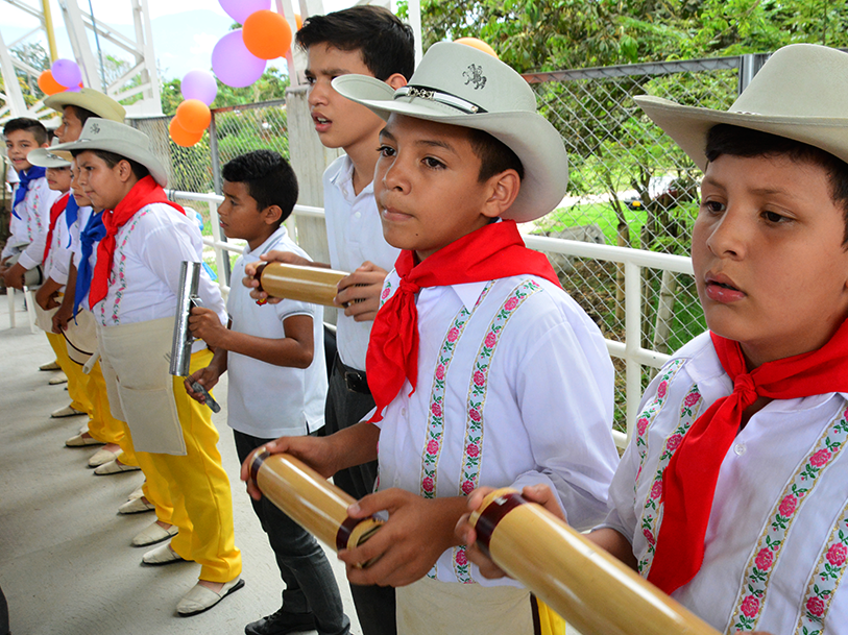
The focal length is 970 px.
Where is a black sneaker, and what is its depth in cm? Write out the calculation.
Pixel: (280, 625)
Edges: (246, 632), (314, 618)
Size in the image = √((314 - 246)² + (632 - 618)²) = 69 px
Real size ≈ 17.1 cm
Depth = focal length × real size / size in the image = 970 × 17.1 / 69 = 240.4 cm
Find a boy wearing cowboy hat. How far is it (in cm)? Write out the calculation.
Pixel: (147, 348)
Edges: (110, 123), (210, 607)
Size in the image = √((210 - 110)² + (607 - 123)²) = 494 px
Real size ≈ 128.1 cm
Depth = focal length × real size / size in the image = 970 × 128.1 / 494 = 251.5 cm
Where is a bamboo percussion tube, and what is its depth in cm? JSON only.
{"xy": [610, 602], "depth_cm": 90.4}
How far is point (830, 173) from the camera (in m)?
1.037
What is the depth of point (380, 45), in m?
1.950
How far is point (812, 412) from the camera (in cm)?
106.8
